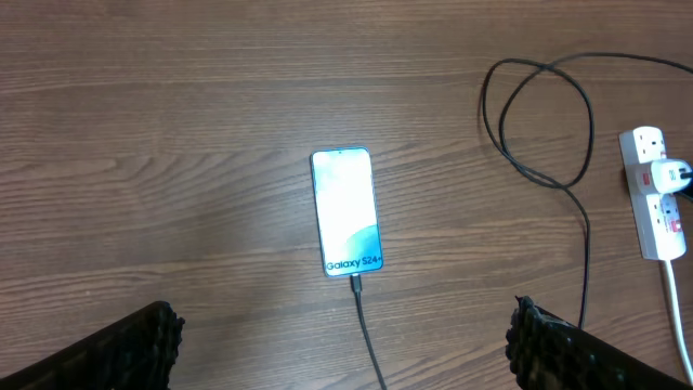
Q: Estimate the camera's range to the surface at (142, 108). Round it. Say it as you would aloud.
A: Sixteen inches.
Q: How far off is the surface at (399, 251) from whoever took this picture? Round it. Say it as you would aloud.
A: Eighteen inches.
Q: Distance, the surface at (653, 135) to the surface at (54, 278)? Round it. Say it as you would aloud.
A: Thirty-three inches.
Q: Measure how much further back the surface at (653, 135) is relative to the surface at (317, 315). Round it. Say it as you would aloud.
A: Five inches.
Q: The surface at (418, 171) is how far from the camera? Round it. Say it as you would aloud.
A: Nineteen inches.
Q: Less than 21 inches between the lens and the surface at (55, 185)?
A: Yes.
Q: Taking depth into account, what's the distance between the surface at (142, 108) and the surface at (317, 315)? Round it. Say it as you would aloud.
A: Thirteen inches.
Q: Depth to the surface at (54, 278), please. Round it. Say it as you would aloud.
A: Fifteen inches.
